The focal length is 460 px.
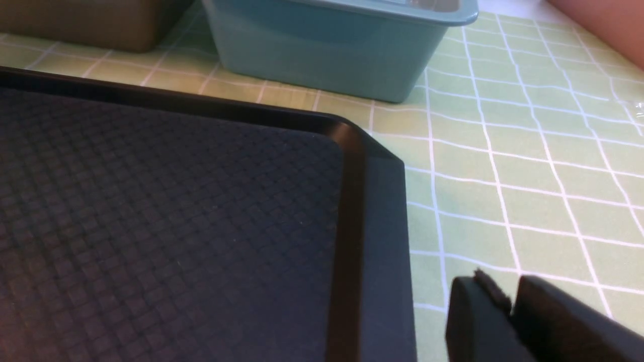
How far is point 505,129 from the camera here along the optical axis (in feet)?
1.221

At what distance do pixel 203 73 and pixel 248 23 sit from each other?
0.068m

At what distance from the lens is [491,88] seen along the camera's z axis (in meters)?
0.417

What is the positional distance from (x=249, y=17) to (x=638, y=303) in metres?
0.313

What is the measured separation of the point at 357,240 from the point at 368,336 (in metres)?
0.061

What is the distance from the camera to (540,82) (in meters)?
0.434

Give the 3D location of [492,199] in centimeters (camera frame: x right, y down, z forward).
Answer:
(11.6, 0.9, 31.0)

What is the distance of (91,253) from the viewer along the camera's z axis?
0.794 feet

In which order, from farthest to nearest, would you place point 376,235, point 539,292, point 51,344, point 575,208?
point 575,208 → point 376,235 → point 51,344 → point 539,292

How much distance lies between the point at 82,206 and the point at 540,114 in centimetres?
35.7

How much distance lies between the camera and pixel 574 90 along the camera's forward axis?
426mm

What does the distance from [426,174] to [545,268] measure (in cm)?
9.7

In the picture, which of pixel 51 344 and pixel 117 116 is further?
pixel 117 116

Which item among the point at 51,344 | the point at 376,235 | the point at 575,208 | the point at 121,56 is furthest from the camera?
the point at 121,56

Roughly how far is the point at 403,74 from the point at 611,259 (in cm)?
19.0

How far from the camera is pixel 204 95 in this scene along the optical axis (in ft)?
1.111

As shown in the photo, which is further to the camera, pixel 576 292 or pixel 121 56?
pixel 121 56

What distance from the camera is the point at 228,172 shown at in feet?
0.981

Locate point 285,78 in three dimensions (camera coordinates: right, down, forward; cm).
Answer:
(-3.1, -9.2, 38.6)

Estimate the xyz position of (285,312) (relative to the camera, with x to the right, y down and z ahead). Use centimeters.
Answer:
(-1.8, 6.3, 22.9)

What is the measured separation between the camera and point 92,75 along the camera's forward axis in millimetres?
371

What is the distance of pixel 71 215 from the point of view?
25.9cm

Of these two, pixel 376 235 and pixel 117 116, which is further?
pixel 117 116
